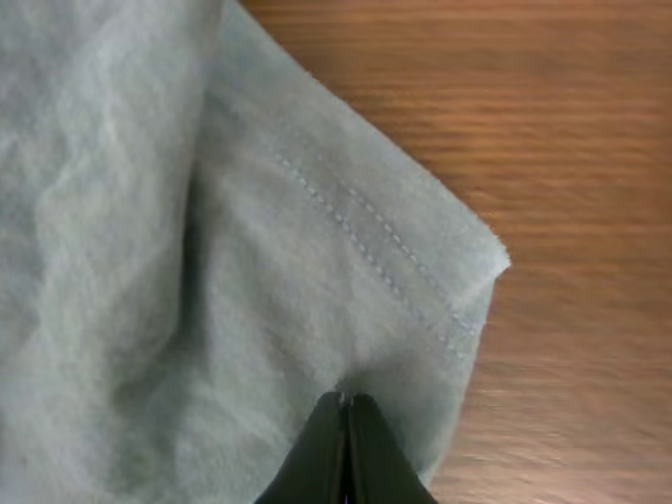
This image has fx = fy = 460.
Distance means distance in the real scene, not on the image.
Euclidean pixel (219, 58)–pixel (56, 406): 8cm.
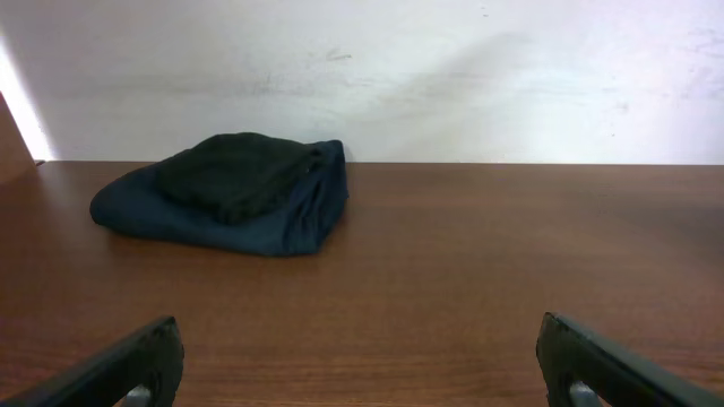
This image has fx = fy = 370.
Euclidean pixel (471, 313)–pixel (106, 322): 32cm.
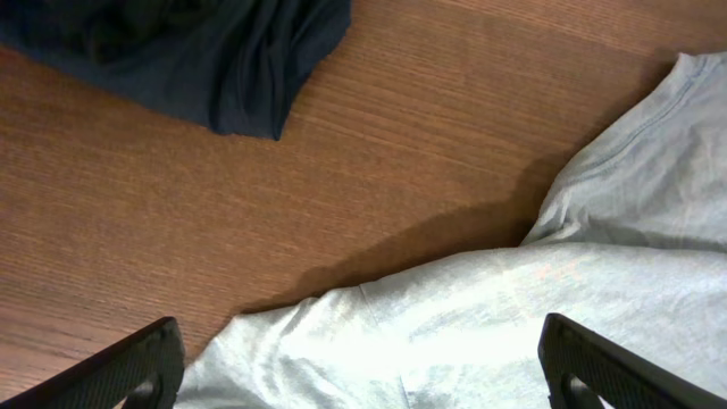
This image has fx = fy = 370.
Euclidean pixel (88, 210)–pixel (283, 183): 11cm.
